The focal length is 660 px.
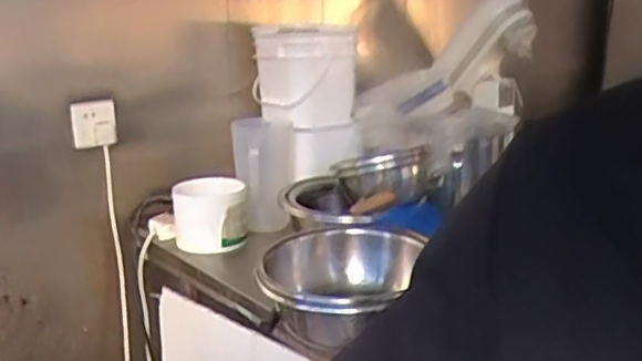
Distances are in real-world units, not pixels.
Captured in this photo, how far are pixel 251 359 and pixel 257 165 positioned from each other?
42.0 centimetres

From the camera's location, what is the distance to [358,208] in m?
1.240

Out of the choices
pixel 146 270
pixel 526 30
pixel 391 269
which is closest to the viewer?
pixel 391 269

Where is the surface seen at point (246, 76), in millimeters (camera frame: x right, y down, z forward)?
(-204, -282, 1812)

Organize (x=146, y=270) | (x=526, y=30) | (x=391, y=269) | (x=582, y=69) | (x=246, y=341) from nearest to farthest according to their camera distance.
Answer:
(x=391, y=269) → (x=246, y=341) → (x=146, y=270) → (x=526, y=30) → (x=582, y=69)

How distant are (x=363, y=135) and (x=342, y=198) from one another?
327 mm

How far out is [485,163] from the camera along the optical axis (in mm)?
1395

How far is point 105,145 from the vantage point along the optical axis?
1.454 metres

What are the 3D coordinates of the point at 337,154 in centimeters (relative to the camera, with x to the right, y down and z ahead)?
(3.8, -6.2, 158.9)

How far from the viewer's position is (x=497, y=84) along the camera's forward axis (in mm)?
1923

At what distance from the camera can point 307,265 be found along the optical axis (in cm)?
107.5

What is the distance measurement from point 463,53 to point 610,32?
0.804 metres

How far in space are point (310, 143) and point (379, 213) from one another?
1.117 feet

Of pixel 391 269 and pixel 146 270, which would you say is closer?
pixel 391 269

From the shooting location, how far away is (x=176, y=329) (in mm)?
1287

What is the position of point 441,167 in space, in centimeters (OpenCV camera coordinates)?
(24.5, -2.6, 135.5)

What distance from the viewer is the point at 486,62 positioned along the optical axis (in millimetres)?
1893

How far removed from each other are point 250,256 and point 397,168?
1.161ft

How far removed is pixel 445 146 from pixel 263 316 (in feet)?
1.730

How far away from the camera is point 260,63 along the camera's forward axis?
5.108 ft

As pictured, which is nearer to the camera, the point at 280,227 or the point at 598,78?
the point at 280,227

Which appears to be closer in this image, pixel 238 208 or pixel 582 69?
pixel 238 208

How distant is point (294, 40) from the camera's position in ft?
4.834
